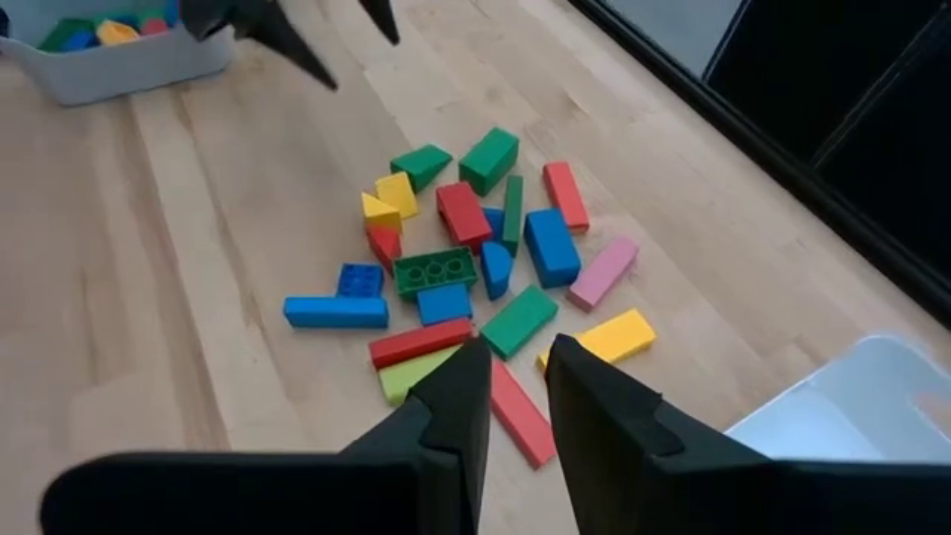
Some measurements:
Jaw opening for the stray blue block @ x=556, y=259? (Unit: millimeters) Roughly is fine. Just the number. 36
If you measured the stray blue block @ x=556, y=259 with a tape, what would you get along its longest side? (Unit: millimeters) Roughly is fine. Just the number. 66
